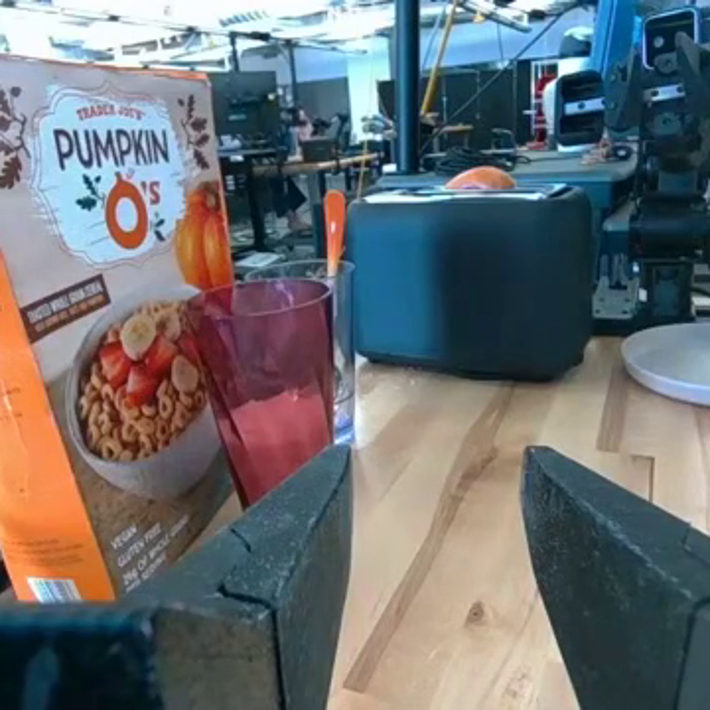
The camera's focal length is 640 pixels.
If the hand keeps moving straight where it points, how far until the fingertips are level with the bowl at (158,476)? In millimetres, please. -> about 253 millimeters
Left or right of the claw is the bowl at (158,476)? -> left
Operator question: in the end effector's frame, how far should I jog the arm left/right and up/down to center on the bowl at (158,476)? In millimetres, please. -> 150 millimeters to the left and 148 millimeters down
